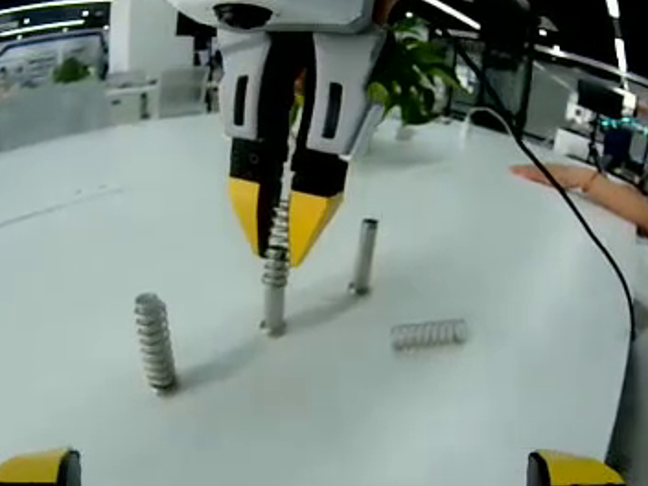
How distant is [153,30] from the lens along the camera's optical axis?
13.936 ft

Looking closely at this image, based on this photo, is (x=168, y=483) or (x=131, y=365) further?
(x=131, y=365)

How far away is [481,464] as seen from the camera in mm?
165

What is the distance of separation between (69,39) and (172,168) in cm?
560.4

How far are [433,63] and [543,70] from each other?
5750 millimetres

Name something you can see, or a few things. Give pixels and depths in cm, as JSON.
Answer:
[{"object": "loose spring", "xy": [429, 335], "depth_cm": 24.8}]

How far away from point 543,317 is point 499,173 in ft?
1.875

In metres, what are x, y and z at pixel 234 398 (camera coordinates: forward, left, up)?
(0.194, 0.048, -0.083)

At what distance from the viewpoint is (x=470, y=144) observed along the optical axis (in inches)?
43.96

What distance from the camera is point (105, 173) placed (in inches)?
21.74

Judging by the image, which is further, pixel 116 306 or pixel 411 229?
pixel 411 229

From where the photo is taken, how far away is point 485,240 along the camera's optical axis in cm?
43.4

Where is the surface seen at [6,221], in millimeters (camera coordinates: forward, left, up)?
(373, 398, 41)

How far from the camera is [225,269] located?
317 millimetres

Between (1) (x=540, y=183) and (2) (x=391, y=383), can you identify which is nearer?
(2) (x=391, y=383)

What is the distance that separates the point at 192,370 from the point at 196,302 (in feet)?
0.231

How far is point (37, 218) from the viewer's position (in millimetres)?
388

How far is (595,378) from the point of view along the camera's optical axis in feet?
0.747
